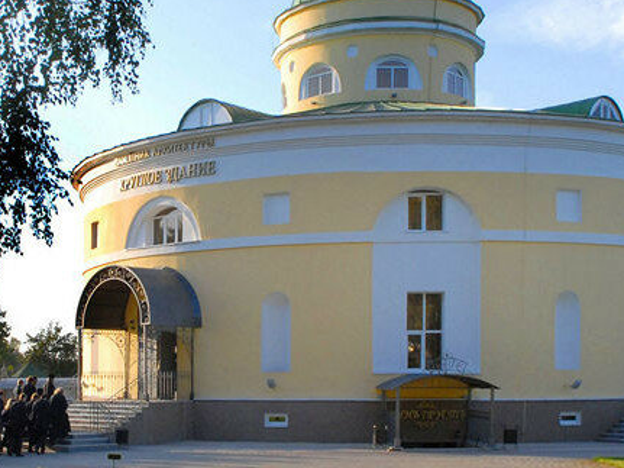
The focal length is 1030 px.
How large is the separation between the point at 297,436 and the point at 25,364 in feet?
136

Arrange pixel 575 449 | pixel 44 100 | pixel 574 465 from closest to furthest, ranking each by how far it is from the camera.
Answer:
pixel 44 100
pixel 574 465
pixel 575 449

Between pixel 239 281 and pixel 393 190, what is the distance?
17.1 ft

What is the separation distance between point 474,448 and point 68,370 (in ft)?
132

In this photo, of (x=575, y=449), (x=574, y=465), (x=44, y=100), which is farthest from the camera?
(x=575, y=449)

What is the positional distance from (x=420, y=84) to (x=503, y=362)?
35.6 feet

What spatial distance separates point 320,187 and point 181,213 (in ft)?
16.5

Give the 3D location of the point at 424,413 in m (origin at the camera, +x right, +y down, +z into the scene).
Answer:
(3.01, 4.84, 28.24)

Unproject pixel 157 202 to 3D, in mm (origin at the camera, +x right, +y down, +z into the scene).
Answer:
(-4944, -1021, 32747)

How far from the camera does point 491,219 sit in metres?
29.7

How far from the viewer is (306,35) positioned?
36.6m

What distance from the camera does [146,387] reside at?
30849 millimetres

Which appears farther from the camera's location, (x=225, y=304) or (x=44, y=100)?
(x=225, y=304)

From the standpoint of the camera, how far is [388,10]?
3571cm

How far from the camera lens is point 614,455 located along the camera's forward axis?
25.4m

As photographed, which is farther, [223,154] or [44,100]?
[223,154]

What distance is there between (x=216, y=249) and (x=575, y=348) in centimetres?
1076

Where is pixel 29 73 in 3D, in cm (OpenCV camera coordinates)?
(-254, -145, 915)

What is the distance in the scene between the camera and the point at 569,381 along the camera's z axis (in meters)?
30.1

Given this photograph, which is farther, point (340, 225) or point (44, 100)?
point (340, 225)

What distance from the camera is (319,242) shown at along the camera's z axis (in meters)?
29.7

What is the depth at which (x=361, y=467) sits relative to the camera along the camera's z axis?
2226cm

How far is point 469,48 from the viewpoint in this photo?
37192mm
